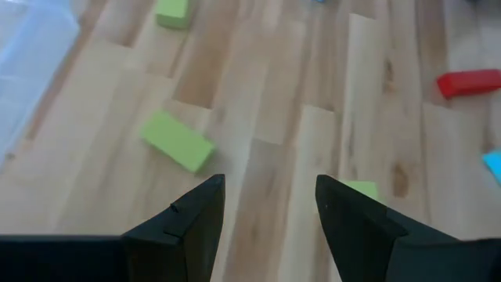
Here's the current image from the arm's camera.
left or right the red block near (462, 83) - right
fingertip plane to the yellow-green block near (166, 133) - 10.5 cm
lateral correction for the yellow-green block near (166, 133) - left
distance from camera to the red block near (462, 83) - 27.8 cm
